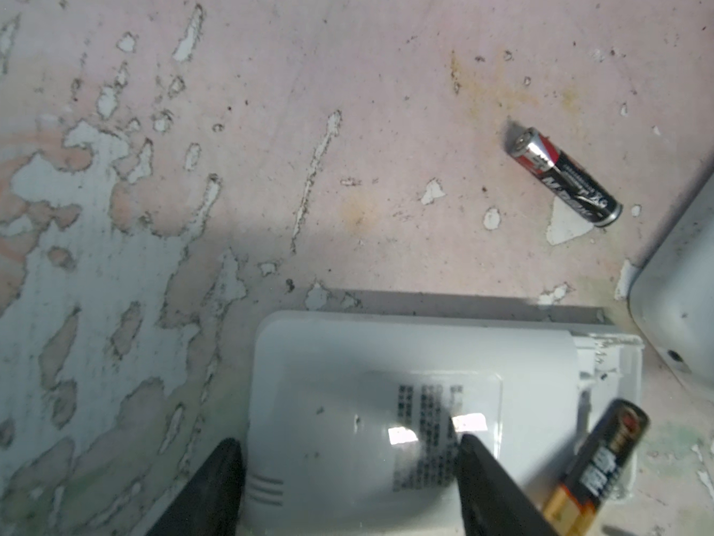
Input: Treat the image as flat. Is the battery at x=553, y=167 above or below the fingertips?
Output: Above
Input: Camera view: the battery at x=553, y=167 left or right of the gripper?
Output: Right
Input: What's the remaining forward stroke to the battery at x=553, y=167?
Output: 2.2 inches
